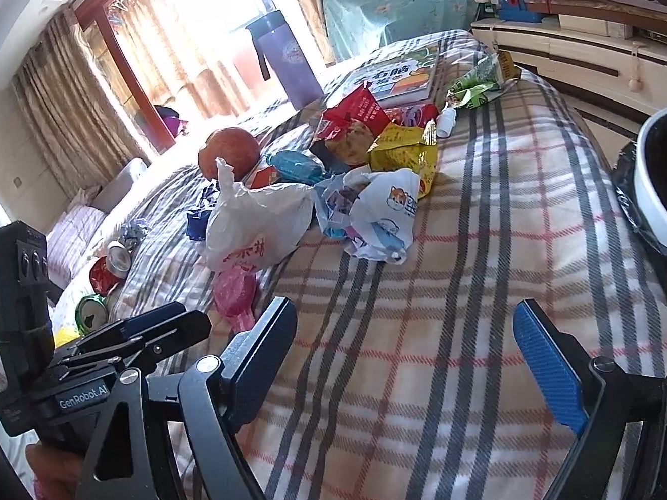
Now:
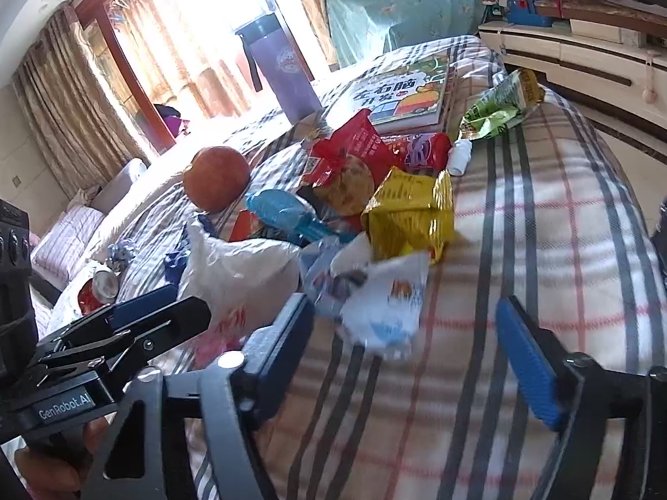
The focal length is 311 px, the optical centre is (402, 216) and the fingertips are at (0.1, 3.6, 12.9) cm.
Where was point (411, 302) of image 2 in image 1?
[405, 209]
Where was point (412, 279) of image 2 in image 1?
[406, 189]
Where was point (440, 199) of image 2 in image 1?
[427, 138]
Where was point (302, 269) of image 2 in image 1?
[316, 197]
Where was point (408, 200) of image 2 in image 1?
[402, 141]
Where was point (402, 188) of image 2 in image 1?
[397, 135]
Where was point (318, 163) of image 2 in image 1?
[328, 124]
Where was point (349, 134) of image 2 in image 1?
[353, 102]
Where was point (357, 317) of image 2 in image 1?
[361, 217]
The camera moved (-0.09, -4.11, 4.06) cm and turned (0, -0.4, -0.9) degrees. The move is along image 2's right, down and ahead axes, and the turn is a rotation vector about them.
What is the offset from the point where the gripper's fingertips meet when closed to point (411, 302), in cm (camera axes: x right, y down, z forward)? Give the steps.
In image 1: (405, 209)
Lens distortion: small
Without the rotation = (405, 209) rotated by (0, 0.4, 0.9) degrees = (407, 209)
Disparity in y = 209 - 302 = -93 px
Pixels from centre = 209 - 216 = -7 px
Depth = (focal length * move down - pixels from centre * move ahead) / disparity = (311 * (-4.11) - (-7) * 4.06) / (-93) = (-1278.21 - (-28.42)) / (-93) = -1249.79 / (-93) = 13.4 cm
Right of the camera = (x - centre x) * depth / focal length = (411 - 402) * 13.4 / 311 = 0.4 cm
Down from the camera = (y - centre y) * depth / focal length = (302 - 216) * 13.4 / 311 = 3.7 cm
From the fingertips = (right, down, depth) - fingertips = (0.4, 3.7, 13.4) - (0.1, 3.6, 12.9) = (0.3, 0.1, 0.5) cm
Between the fingers? yes
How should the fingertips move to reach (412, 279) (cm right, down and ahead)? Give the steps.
In image 1: (406, 189)
Lens distortion: small
Without the rotation = (406, 189) rotated by (0, 0.4, 0.9) degrees = (409, 189)
Disparity in y = 189 - 279 = -90 px
Pixels from centre = 189 - 216 = -27 px
Depth = (focal length * move down - pixels from centre * move ahead) / disparity = (311 * (-4.11) - (-27) * 4.06) / (-90) = (-1278.21 - (-109.62)) / (-90) = -1168.59 / (-90) = 13.0 cm
Right of the camera = (x - centre x) * depth / focal length = (412 - 402) * 13.0 / 311 = 0.4 cm
Down from the camera = (y - centre y) * depth / focal length = (279 - 216) * 13.0 / 311 = 2.6 cm
From the fingertips = (right, down, depth) - fingertips = (0.4, 2.6, 13.0) - (0.1, 3.6, 12.9) = (0.3, -1.0, 0.1) cm
Between the fingers? yes
